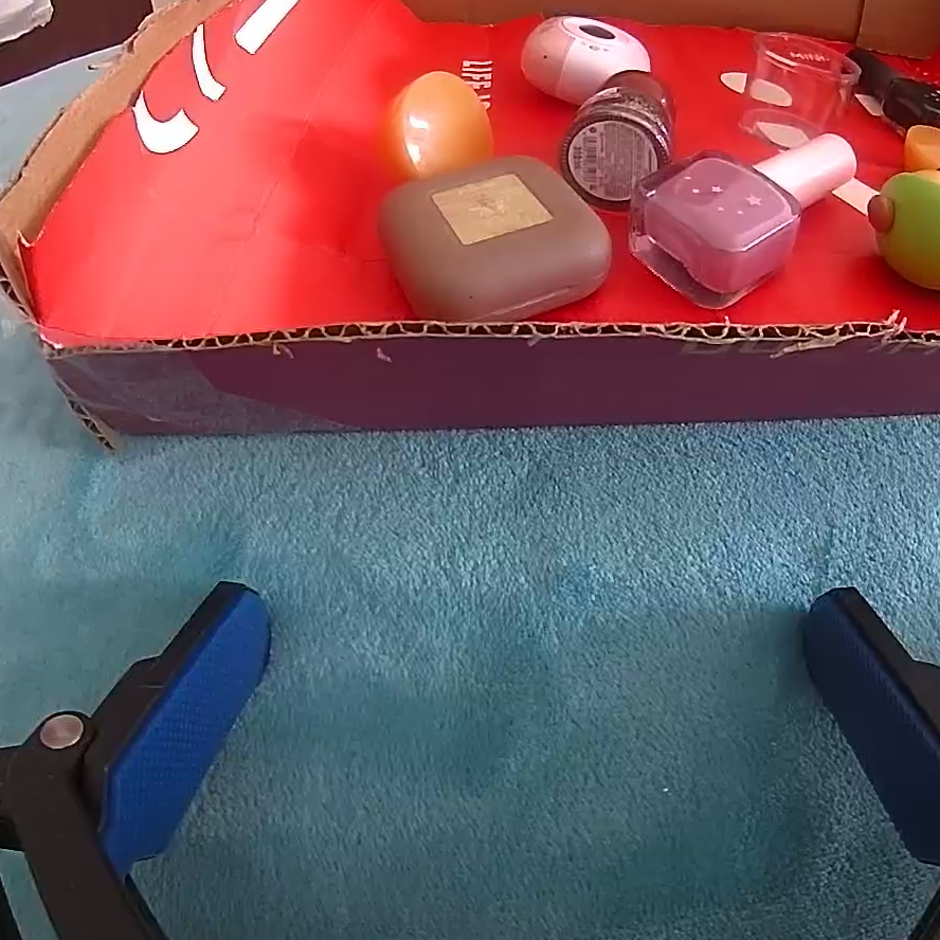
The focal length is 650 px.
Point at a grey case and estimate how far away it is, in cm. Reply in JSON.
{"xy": [493, 237], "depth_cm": 14.1}
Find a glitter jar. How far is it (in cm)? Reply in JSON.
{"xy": [620, 137], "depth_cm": 16.0}
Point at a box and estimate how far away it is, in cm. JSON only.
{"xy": [645, 378], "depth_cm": 10.9}
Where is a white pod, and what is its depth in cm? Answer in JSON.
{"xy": [586, 55], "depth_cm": 19.8}
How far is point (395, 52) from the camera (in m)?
0.247
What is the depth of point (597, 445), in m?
0.133
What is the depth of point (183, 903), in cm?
7.3
